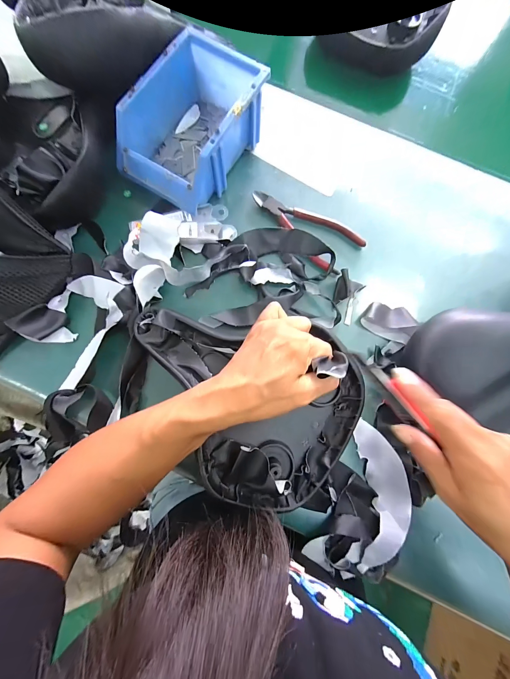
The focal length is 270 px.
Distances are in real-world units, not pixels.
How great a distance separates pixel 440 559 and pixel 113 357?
46.9 centimetres

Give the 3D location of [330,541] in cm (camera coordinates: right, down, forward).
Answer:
(8.2, 22.0, 29.0)

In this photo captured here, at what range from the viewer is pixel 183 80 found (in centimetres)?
34.5

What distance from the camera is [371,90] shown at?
45.3 centimetres

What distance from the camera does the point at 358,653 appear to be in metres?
0.14

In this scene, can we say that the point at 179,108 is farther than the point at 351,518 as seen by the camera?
Yes

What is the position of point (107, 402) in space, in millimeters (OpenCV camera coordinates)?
(-164, 70, 296)

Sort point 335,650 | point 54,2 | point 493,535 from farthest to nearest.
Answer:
point 54,2 > point 493,535 > point 335,650

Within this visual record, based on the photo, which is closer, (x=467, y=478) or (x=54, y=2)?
(x=467, y=478)

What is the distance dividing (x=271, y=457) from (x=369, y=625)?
0.12 metres

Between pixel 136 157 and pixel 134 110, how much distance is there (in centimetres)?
4.9

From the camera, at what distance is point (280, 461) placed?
0.836ft

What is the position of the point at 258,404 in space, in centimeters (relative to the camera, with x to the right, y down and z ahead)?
(0.3, 4.7, 19.5)

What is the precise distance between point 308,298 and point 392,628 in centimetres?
28.8

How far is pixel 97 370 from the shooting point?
0.32m

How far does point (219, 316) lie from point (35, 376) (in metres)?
0.23

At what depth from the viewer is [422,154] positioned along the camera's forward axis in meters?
0.40

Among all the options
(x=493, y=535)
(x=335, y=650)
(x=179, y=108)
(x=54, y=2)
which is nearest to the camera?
(x=335, y=650)

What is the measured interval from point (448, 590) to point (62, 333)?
1.778 feet

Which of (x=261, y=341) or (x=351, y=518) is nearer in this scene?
(x=261, y=341)

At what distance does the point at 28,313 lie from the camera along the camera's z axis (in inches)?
11.61

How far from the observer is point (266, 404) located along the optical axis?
19.7cm

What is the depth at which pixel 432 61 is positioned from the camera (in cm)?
43.6
